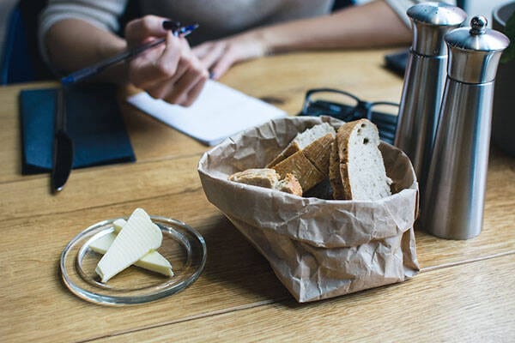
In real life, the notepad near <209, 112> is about eighteen centimetres long.
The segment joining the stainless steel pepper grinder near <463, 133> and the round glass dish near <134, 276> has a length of twenty-nine centimetres.
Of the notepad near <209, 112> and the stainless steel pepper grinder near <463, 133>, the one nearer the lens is the stainless steel pepper grinder.
